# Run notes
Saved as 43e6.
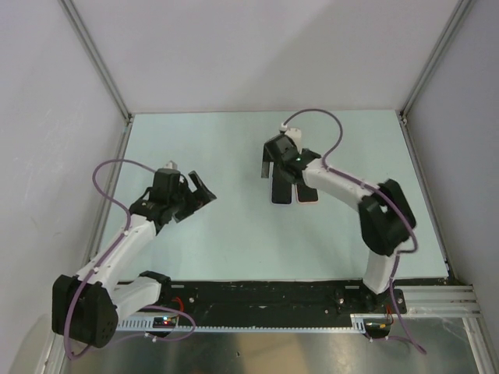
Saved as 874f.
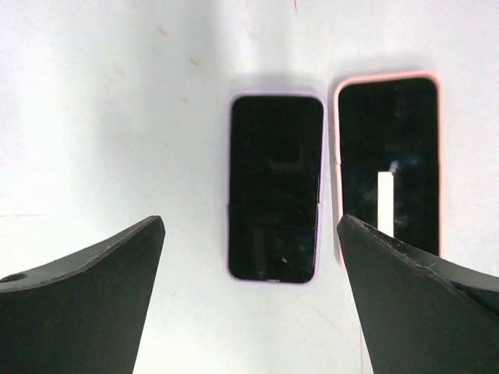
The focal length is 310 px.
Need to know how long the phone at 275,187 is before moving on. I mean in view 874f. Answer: 0.152 meters.
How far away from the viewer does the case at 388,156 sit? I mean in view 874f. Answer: 0.234 meters.
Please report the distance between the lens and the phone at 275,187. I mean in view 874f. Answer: 0.248 meters.
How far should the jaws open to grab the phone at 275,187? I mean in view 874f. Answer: 0.072 meters.
